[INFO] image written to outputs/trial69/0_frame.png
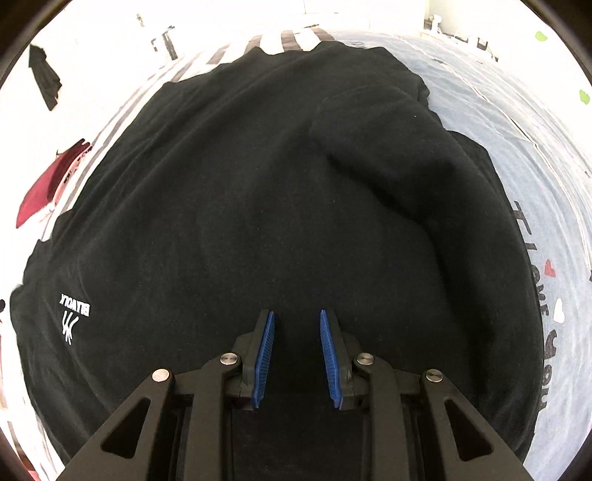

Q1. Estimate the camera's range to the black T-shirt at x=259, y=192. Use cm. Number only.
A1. 16.1

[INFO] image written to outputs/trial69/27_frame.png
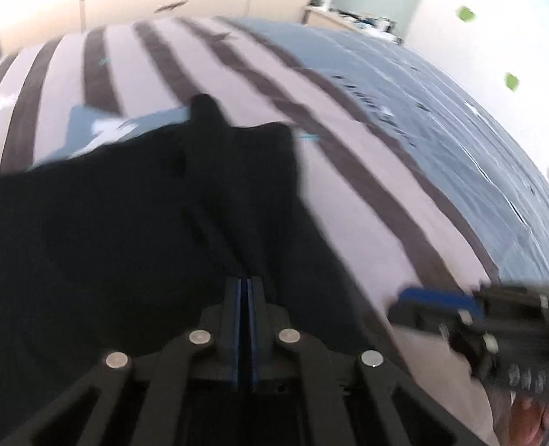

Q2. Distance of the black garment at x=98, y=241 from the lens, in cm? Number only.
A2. 13.2

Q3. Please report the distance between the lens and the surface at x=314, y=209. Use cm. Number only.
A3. 19.1

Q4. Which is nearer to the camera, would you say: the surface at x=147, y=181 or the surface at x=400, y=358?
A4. surface at x=400, y=358

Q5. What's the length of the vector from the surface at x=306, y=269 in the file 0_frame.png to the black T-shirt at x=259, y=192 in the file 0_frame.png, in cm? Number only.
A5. 6.7

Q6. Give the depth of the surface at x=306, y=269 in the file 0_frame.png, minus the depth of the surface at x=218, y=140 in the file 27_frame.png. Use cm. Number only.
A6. -5.1

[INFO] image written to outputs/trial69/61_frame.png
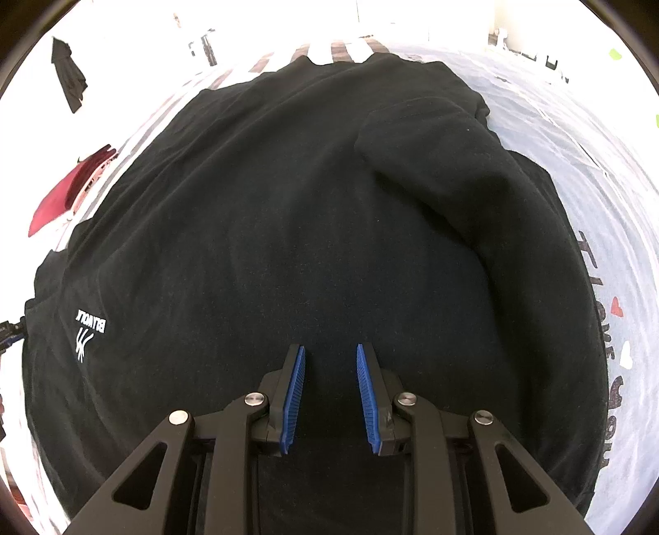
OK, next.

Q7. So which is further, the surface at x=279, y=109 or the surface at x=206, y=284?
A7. surface at x=279, y=109

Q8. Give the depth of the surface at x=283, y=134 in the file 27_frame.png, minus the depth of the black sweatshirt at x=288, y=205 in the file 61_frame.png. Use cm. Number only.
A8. 4.6

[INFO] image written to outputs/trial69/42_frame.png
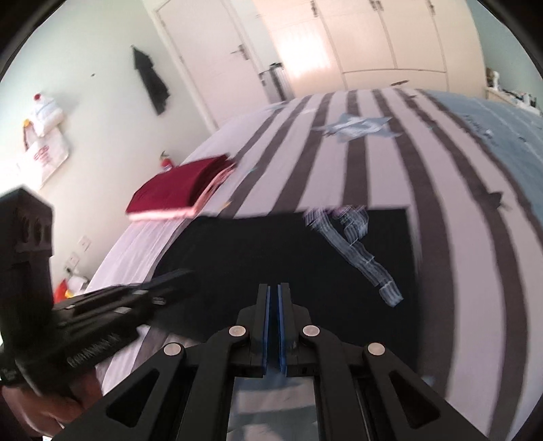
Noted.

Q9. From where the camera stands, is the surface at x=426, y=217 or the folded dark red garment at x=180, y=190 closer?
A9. surface at x=426, y=217

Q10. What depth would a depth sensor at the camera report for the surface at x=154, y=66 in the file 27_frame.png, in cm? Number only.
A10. 27.2

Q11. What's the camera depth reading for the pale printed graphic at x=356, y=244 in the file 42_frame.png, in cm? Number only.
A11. 19.5

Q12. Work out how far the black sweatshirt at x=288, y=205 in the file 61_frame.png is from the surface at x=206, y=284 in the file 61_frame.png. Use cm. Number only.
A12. 7.5

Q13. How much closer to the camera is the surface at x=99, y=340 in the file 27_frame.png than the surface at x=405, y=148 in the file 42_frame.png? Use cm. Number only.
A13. 18.1

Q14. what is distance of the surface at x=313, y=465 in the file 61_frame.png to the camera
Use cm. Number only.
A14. 10.2

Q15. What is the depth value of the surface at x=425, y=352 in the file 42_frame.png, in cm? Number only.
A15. 10.6

